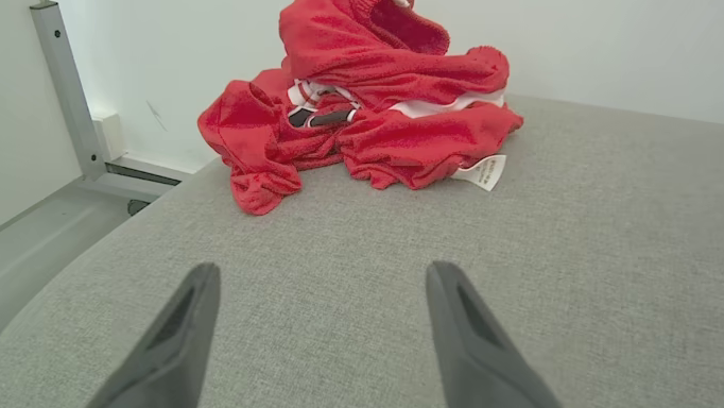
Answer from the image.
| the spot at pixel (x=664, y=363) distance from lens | 23.0 cm. |
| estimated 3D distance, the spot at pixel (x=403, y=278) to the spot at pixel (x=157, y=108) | 82.4 cm. |
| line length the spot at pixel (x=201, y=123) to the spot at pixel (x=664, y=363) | 32.1 cm. |
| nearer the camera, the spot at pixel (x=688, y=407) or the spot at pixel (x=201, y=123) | The spot at pixel (x=688, y=407). |
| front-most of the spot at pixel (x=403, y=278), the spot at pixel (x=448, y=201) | The spot at pixel (x=403, y=278). |
